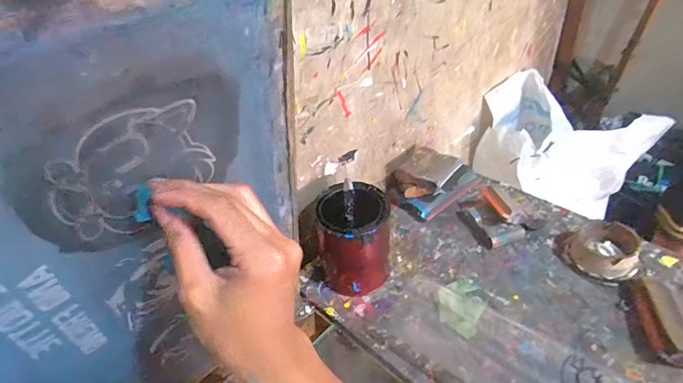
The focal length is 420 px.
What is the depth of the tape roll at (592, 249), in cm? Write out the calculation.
Endpoints: (552, 251), (640, 251)
Real span ≈ 13.4 cm
Span in the image = 640 − 552 = 88 px
Distance from the camera = focal length × real span ÷ span in the image = 420 × 13.4 ÷ 88 = 64.0 cm
